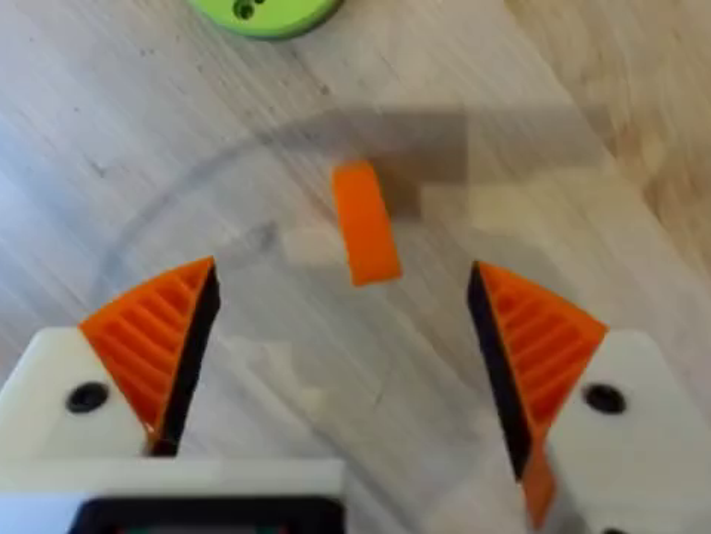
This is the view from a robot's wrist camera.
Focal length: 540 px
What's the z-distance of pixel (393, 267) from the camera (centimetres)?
21.1 centimetres or so.
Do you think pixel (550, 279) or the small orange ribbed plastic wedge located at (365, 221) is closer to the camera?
The small orange ribbed plastic wedge located at (365, 221), by the look of it.
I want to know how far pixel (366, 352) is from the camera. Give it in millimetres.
It's roughly 316 millimetres from the lens.
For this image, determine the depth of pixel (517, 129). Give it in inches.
Looks like 11.3 inches.
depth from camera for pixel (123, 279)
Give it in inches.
The camera is 11.8 inches from pixel (123, 279).
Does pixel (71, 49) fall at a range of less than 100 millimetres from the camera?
no
